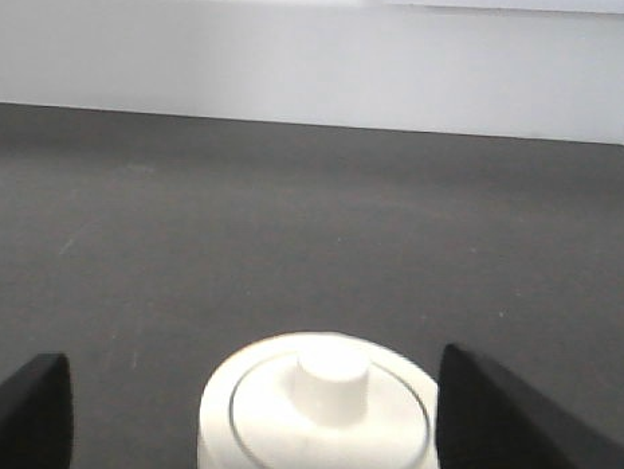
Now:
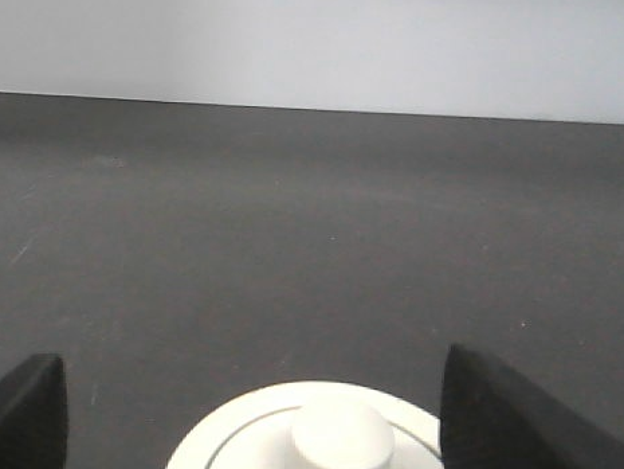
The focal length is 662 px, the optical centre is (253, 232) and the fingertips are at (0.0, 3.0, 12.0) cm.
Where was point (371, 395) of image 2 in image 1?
[360, 347]
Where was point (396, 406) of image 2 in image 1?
[379, 352]
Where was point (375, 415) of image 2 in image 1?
[360, 350]
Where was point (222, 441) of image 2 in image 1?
[247, 369]
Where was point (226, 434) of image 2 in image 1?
[250, 365]
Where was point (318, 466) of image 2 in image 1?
[315, 377]
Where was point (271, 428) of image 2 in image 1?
[284, 362]
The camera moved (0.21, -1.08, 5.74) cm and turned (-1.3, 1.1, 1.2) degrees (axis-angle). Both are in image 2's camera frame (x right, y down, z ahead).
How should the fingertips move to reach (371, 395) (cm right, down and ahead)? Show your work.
Match in image 1: (360, 347)
Lens distortion: small
With the camera's turn undone = (360, 347) rotated by (1.3, -1.1, -1.2) degrees = (349, 329)
Parallax in y = 329 − 395 = -66 px
Pixels from centre = 329 − 232 = 97 px
Depth = (focal length × move down − pixels from centre × move ahead) ÷ parallax = (662 × (-1.08) − 97 × 5.74) ÷ (-66) = (-714.96 − 556.78) ÷ (-66) = -1271.74 ÷ (-66) = 19.3 cm
Right of the camera = (x − centre x) × depth ÷ focal length = (371 − 253) × 19.3 ÷ 662 = 3.4 cm
Down from the camera = (y − centre y) × depth ÷ focal length = (395 − 232) × 19.3 ÷ 662 = 4.8 cm
From the fingertips = (right, down, depth) − fingertips = (3.4, 4.8, 19.3) − (0.0, 3.0, 12.0) = (3.4, 1.8, 7.3) cm
Between the fingers? no
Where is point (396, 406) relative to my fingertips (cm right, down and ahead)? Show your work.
Match in image 1: (379, 352)
Lens distortion: small
With the camera's turn undone = (379, 352) rotated by (1.3, -1.1, -1.2) degrees = (368, 334)
Parallax in y = 334 − 406 = -72 px
Pixels from centre = 334 − 232 = 102 px
Depth = (focal length × move down − pixels from centre × move ahead) ÷ parallax = (662 × (-1.08) − 102 × 5.74) ÷ (-72) = (-714.96 − 585.48) ÷ (-72) = -1300.44 ÷ (-72) = 18.1 cm
Right of the camera = (x − centre x) × depth ÷ focal length = (396 − 253) × 18.1 ÷ 662 = 3.9 cm
Down from the camera = (y − centre y) × depth ÷ focal length = (406 − 232) × 18.1 ÷ 662 = 4.8 cm
From the fingertips = (right, down, depth) − fingertips = (3.9, 4.8, 18.1) − (0.0, 3.0, 12.0) = (3.9, 1.8, 6.1) cm
Between the fingers? no
